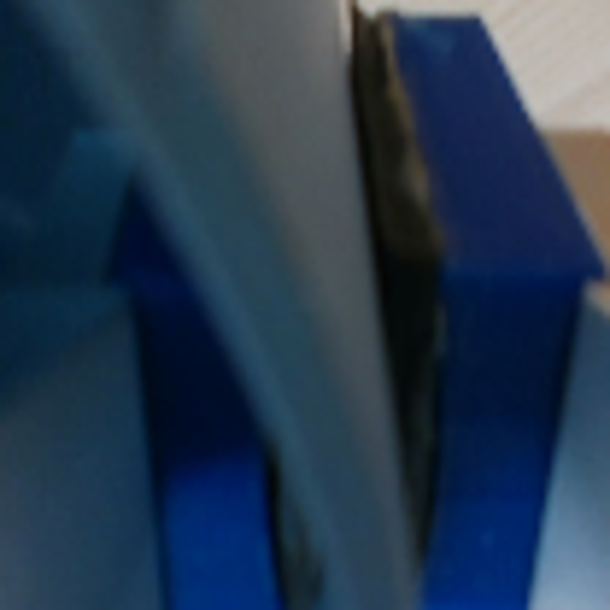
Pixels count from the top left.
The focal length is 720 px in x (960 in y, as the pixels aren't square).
What's the distance from my viewpoint to the spot at pixel 548,14?
[A] 69 mm
[B] 132 mm
Answer:
[B] 132 mm
What's the distance to the spot at pixel 601,2 from the camera position?
[A] 133 mm
[B] 229 mm
Answer:
[A] 133 mm
Estimate depth: the spot at pixel 26,79.
[A] 123 mm
[B] 179 mm
Answer:
[A] 123 mm
The spot at pixel 542,14 and the spot at pixel 595,90: distance?
[A] 34 mm
[B] 17 mm
Answer:
[B] 17 mm
Compute the depth of the spot at pixel 607,102 in camera coordinates.
[A] 231 mm
[B] 141 mm
Answer:
[B] 141 mm
